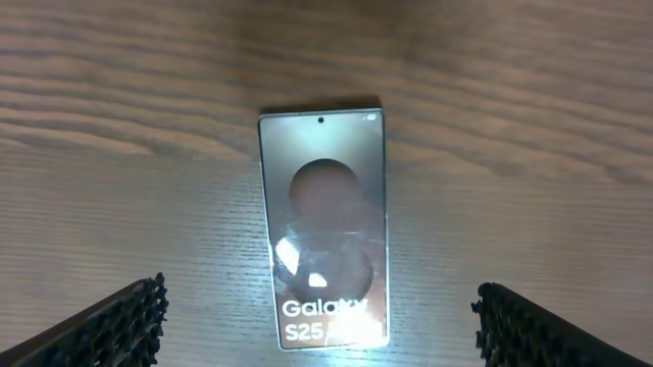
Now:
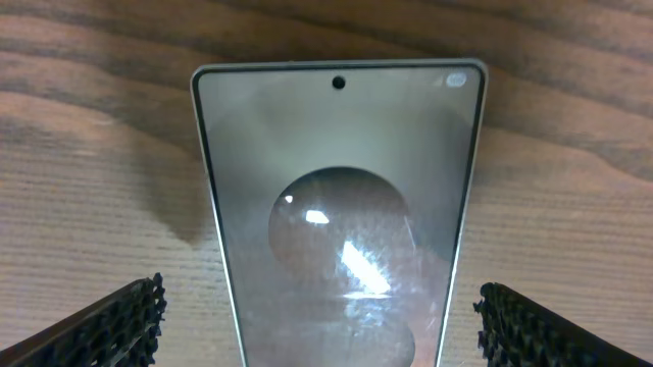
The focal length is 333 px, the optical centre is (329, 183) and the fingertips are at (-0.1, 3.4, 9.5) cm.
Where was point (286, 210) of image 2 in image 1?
[296, 184]
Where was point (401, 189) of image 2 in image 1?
[353, 169]
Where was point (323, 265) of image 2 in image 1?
[316, 214]
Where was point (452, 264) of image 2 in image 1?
[384, 212]
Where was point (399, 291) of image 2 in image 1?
[358, 229]
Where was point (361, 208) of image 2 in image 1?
[334, 179]
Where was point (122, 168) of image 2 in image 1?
[217, 166]
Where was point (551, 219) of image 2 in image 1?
[439, 190]
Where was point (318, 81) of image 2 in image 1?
[312, 119]
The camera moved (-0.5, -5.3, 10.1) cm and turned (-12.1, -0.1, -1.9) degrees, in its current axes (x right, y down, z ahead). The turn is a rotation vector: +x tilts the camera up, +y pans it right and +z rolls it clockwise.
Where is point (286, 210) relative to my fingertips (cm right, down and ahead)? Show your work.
In image 1: (296, 184)
Lens distortion: small
With the camera's turn undone = (296, 184) rotated by (12.1, 0.1, 1.9) degrees = (297, 112)
Disparity in y = 112 − 210 = -98 px
Pixels from centre = 112 − 183 = -71 px
Depth = (focal length × move down − pixels from centre × move ahead) / disparity = (333 × (-5.3) − (-71) × 10.1) / (-98) = (-1764.9 − (-717.1)) / (-98) = -1047.8 / (-98) = 10.7 cm
Right of the camera = (x − centre x) × depth / focal length = (286 − 329) × 10.7 / 333 = -1.4 cm
Down from the camera = (y − centre y) × depth / focal length = (210 − 183) × 10.7 / 333 = 0.9 cm
Offset = (right, down, depth) − fingertips = (-1.4, 0.9, 10.7) − (-0.1, 3.4, 9.5) = (-1.3, -2.5, 1.2) cm
If I closed now, would that point be between the fingertips? no
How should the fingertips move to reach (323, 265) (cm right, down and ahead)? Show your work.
In image 1: (316, 214)
Lens distortion: small
With the camera's turn undone = (316, 214) rotated by (12.1, 0.1, 1.9) degrees = (317, 143)
Disparity in y = 143 − 265 = -122 px
Pixels from centre = 143 − 183 = -40 px
Depth = (focal length × move down − pixels from centre × move ahead) / disparity = (333 × (-5.3) − (-40) × 10.1) / (-122) = (-1764.9 − (-404)) / (-122) = -1360.9 / (-122) = 11.2 cm
Right of the camera = (x − centre x) × depth / focal length = (323 − 329) × 11.2 / 333 = -0.2 cm
Down from the camera = (y − centre y) × depth / focal length = (265 − 183) × 11.2 / 333 = 2.8 cm
Offset = (right, down, depth) − fingertips = (-0.2, 2.8, 11.2) − (-0.1, 3.4, 9.5) = (-0.1, -0.6, 1.7) cm
If I closed now, would that point be between the fingertips? no
